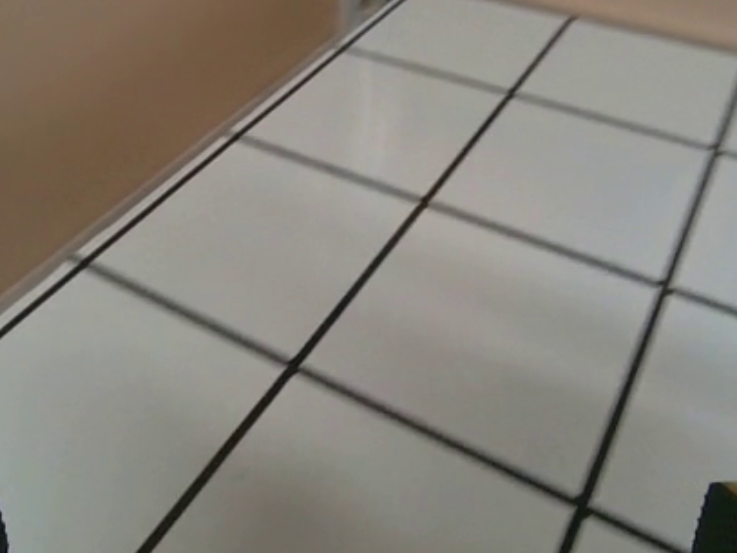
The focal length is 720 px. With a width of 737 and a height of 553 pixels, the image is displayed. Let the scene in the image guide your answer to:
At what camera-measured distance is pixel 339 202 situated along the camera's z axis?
304mm

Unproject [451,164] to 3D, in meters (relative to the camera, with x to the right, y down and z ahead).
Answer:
(0.037, -0.051, 0.325)

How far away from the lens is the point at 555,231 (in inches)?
11.47

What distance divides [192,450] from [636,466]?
0.134m

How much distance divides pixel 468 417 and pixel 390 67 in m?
0.222

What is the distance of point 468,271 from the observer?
275 millimetres

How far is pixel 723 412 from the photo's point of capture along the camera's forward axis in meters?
0.232

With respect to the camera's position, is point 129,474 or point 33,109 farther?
point 33,109

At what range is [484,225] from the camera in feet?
0.969

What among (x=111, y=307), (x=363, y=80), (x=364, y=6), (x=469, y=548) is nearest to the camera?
(x=469, y=548)

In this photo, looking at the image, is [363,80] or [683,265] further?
[363,80]

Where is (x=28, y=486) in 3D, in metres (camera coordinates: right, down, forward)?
(-0.101, 0.062, 0.209)

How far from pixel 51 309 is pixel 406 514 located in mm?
148

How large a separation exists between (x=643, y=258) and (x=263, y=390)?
0.155 metres

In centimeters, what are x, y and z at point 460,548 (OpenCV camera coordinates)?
(2.5, 7.4, 19.9)

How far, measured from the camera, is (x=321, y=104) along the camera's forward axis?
0.359 m

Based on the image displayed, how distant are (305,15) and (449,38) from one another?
97 mm

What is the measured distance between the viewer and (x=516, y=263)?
279 mm

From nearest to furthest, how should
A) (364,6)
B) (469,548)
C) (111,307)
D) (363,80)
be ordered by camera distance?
(469,548)
(111,307)
(363,80)
(364,6)

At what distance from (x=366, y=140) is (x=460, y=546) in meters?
0.196

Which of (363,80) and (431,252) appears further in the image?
(363,80)

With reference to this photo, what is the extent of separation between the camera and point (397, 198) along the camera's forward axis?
0.306 metres

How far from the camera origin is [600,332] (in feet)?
0.834
